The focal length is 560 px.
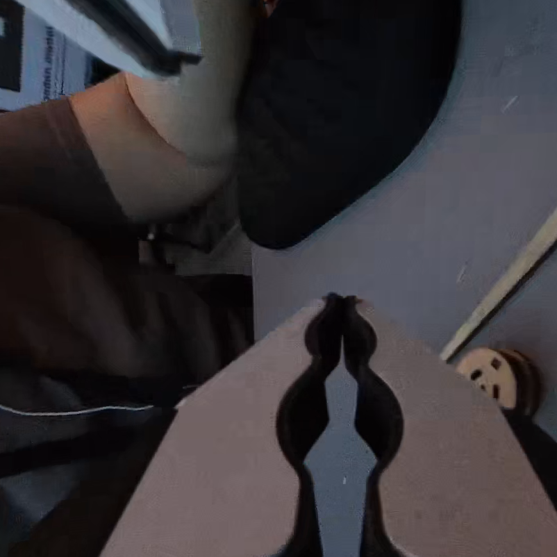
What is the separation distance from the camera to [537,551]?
0.063m

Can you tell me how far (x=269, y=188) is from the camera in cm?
30.2

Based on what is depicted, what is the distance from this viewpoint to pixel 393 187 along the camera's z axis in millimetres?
231

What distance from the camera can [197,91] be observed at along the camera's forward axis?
347 mm

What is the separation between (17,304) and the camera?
382 millimetres

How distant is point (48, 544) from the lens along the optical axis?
0.073 m

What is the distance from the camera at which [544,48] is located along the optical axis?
16.8 cm

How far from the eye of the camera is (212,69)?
1.093 feet
